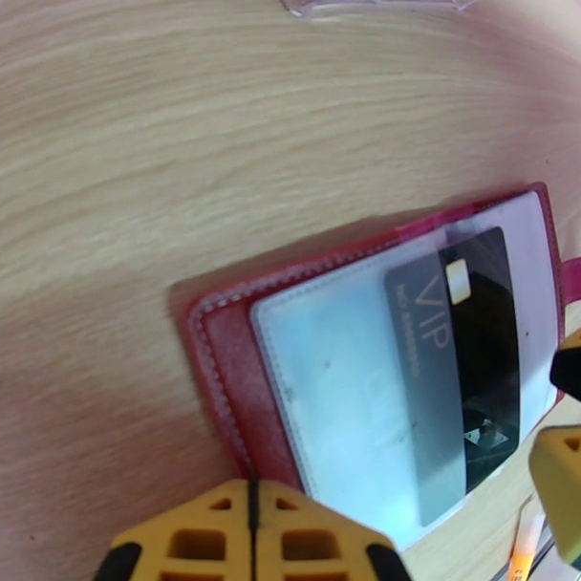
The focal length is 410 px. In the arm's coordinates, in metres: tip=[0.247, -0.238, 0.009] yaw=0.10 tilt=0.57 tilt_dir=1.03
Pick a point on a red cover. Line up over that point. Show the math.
Red cover: pixel (222, 343)
Spot straight below the gripper: (249, 487)
Offset right in the picture ≈ -0.009 m
Offset up in the picture ≈ 0.039 m
Picture right, in the arm's axes = (cos(yaw), sin(yaw)) = (cos(0.10), sin(0.10)) = (0.995, 0.100)
Picture up, in the arm's axes = (-sin(yaw), cos(yaw)) = (-0.100, 0.995)
Move = offset right × picture right + offset up × picture up = -0.009 × (0.995, 0.100) + 0.039 × (-0.100, 0.995) = (-0.013, 0.038) m
New position = tip + move = (0.247, -0.238) + (-0.013, 0.038) = (0.234, -0.200) m
Length of the move = √((-0.013)² + 0.038²) = 0.040 m
Lined up before the move (within 0.02 m)? 0.040 ≥ 0.02, so no
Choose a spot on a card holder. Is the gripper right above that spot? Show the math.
Card holder: pixel (296, 328)
Spot straight below the gripper: (249, 487)
Offset right in the picture ≈ 0.006 m
Offset up in the picture ≈ 0.043 m
Picture right, in the arm's axes = (cos(yaw), sin(yaw)) = (cos(0.10), sin(0.10)) = (0.995, 0.100)
Picture up, in the arm's axes = (-sin(yaw), cos(yaw)) = (-0.100, 0.995)
Move = offset right × picture right + offset up × picture up = 0.006 × (0.995, 0.100) + 0.043 × (-0.100, 0.995) = (0.002, 0.043) m
New position = tip + move = (0.247, -0.238) + (0.002, 0.043) = (0.249, -0.195) m
Length of the move = √(0.002² + 0.043²) = 0.043 m
Lined up (within 0.02 m)? 0.043 ≥ 0.02, so no
